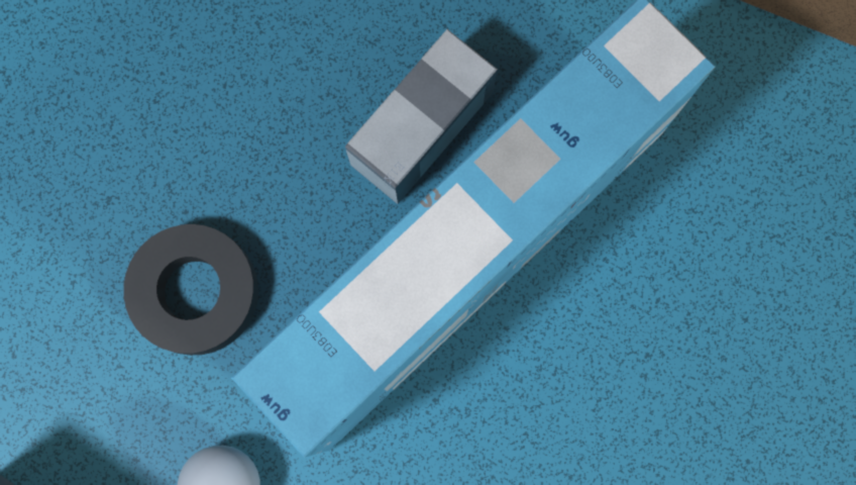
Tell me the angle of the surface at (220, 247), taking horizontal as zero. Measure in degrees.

0

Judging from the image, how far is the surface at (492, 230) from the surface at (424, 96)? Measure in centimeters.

11.4

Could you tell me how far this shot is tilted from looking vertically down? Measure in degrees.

9

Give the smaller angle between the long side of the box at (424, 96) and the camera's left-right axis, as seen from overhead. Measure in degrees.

50

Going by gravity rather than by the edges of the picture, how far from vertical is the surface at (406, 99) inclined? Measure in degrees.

90

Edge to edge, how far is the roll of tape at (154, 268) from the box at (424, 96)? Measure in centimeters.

7.1

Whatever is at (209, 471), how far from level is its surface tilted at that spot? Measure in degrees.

25

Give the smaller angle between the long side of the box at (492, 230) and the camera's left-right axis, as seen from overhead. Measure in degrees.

43

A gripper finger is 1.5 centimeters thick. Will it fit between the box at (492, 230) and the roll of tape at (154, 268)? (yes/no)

yes

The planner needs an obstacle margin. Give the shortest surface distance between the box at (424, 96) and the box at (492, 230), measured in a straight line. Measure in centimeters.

2.4

